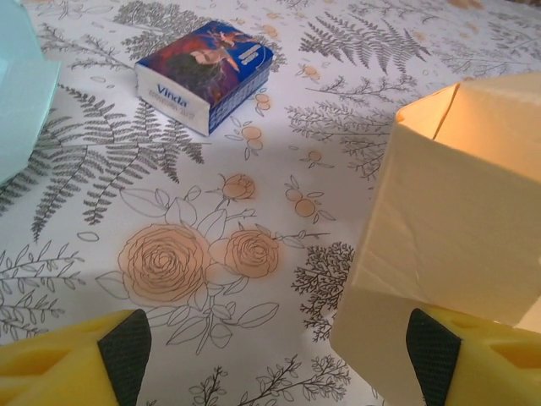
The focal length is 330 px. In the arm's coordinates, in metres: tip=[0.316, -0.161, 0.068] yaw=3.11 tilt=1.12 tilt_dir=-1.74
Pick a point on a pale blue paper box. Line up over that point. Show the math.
Pale blue paper box: pixel (29, 76)
Spot straight below the gripper: (245, 362)
Gap right in the image ≈ -0.108 m
Gap up in the image ≈ 0.100 m
Image right, in the arm's axes = (cos(yaw), sin(yaw)) = (cos(3.11), sin(3.11)) = (-1.000, 0.032)
Image up, in the arm's axes = (-sin(yaw), cos(yaw)) = (-0.032, -1.000)
Move = gap right * image right + gap up * image up = -0.108 * (-1.000, 0.032) + 0.100 * (-0.032, -1.000) = (0.105, -0.103) m
New position = tip + move = (0.316, -0.161) + (0.105, -0.103) = (0.421, -0.264) m
Length of the move = sqrt(0.105^2 + (-0.103)^2) = 0.147 m
Lined up before the move (within 0.02 m)? 0.147 >= 0.02, so no
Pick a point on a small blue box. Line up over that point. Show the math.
Small blue box: pixel (196, 79)
Spot straight below the gripper: (245, 362)
Gap right in the image ≈ -0.040 m
Gap up in the image ≈ 0.134 m
Image right, in the arm's axes = (cos(yaw), sin(yaw)) = (cos(3.11), sin(3.11)) = (-1.000, 0.032)
Image up, in the arm's axes = (-sin(yaw), cos(yaw)) = (-0.032, -1.000)
Move = gap right * image right + gap up * image up = -0.040 * (-1.000, 0.032) + 0.134 * (-0.032, -1.000) = (0.036, -0.135) m
New position = tip + move = (0.316, -0.161) + (0.036, -0.135) = (0.352, -0.296) m
Length of the move = sqrt(0.036^2 + (-0.135)^2) = 0.140 m
Lined up before the move (within 0.02 m)? 0.140 >= 0.02, so no
